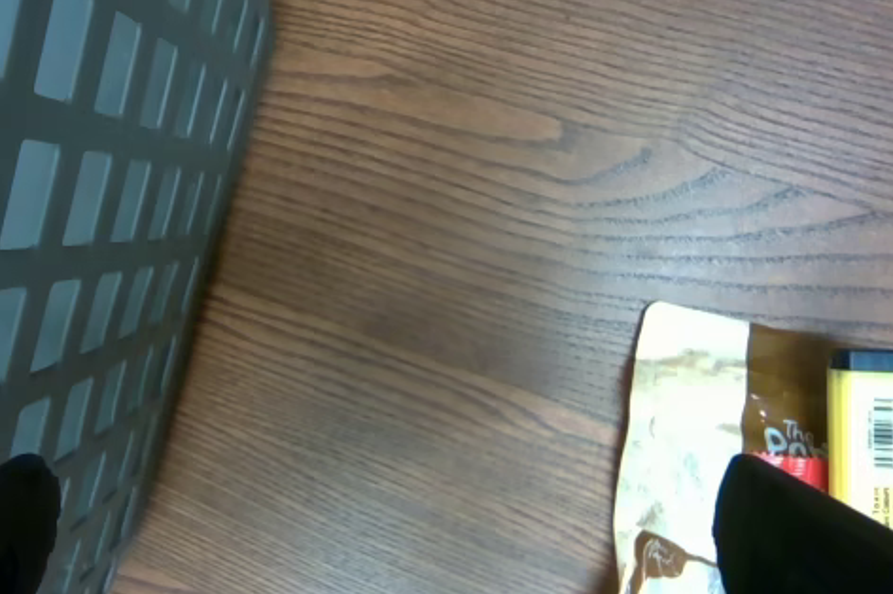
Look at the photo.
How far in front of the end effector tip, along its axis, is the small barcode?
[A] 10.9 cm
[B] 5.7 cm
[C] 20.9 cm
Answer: A
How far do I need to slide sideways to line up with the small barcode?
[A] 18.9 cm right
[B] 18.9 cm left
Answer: A
